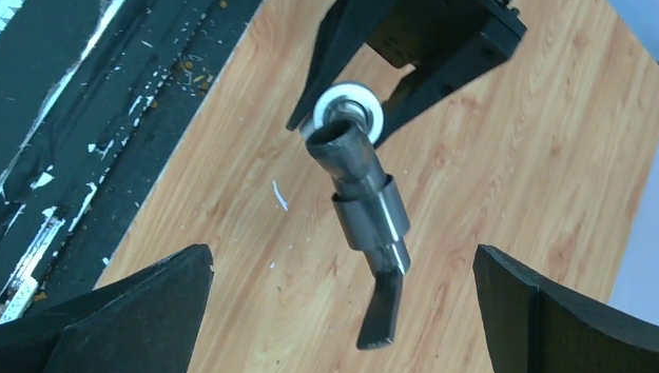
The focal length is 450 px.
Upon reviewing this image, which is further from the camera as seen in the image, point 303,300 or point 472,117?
point 472,117

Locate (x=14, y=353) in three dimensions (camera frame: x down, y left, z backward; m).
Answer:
(0.024, 0.046, -0.068)

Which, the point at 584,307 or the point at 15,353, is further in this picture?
the point at 584,307

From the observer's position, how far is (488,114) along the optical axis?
60.5 cm

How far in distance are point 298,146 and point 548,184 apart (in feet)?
1.320

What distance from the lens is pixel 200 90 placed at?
0.448 metres

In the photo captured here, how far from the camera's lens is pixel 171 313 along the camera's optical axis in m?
0.121

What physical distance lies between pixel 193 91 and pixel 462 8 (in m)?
0.296

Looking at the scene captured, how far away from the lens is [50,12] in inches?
15.26

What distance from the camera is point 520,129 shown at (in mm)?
634

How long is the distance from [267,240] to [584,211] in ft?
1.719

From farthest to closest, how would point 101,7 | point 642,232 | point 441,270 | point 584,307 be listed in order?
point 642,232, point 441,270, point 101,7, point 584,307

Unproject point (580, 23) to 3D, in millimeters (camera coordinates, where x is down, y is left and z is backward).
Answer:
(-259, -398, -695)

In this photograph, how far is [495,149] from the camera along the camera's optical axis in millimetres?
612

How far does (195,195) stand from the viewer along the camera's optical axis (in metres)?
0.439

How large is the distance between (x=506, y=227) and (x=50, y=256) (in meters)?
0.533

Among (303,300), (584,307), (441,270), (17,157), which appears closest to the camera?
(584,307)

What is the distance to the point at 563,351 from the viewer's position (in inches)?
3.21

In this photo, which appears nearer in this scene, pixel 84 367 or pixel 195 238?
pixel 84 367

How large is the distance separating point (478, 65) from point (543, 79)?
502 millimetres

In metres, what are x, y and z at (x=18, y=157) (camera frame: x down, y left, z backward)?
(-0.023, 0.248, -0.378)

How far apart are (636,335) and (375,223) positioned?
11.7cm

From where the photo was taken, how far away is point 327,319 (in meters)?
0.497
